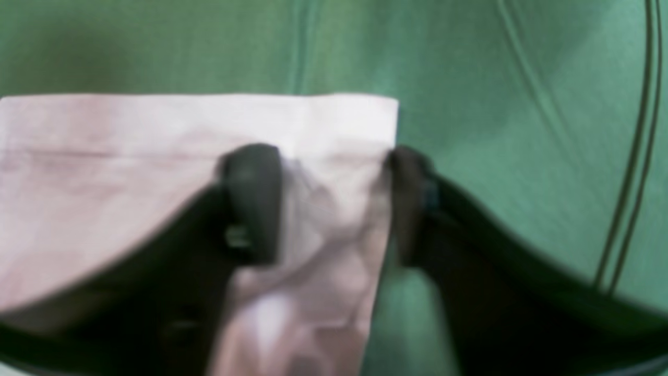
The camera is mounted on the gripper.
Input: The spot at x=298, y=285 — depth? Reply in plain English.
Output: Estimated at 111 mm.
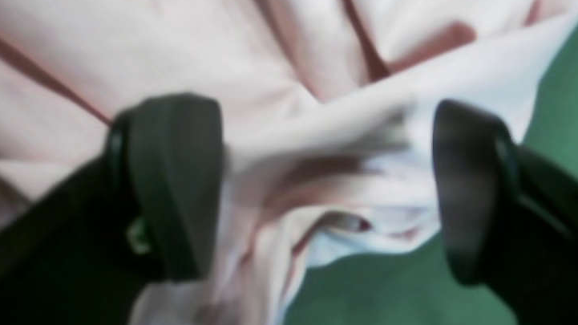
Input: The spot at x=157, y=201 — depth? Reply in plain English.
Output: Estimated at 81 mm.
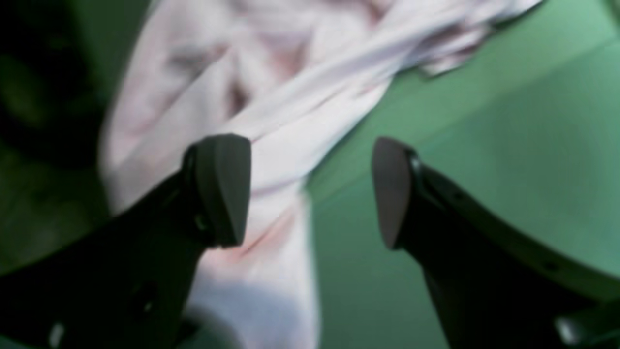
Input: The spot at x=480, y=113 — depth? Reply in plain English.
Output: Estimated at 274 mm.
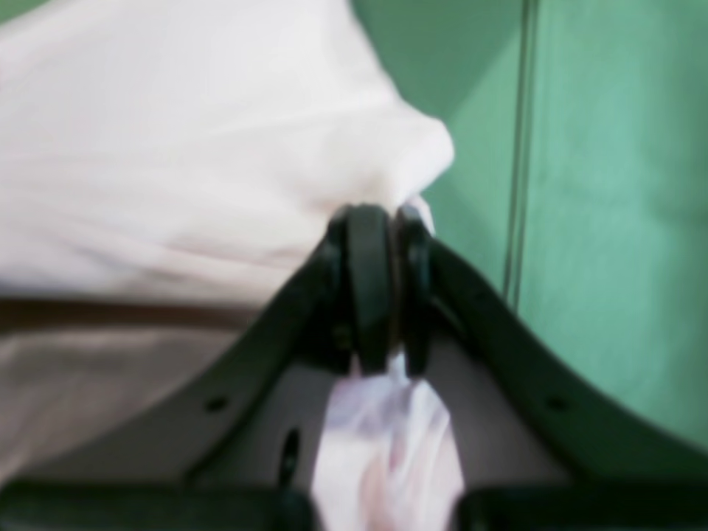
Input: The spot at x=357, y=48 — depth? Reply in plain English.
Output: Estimated at 210 mm.
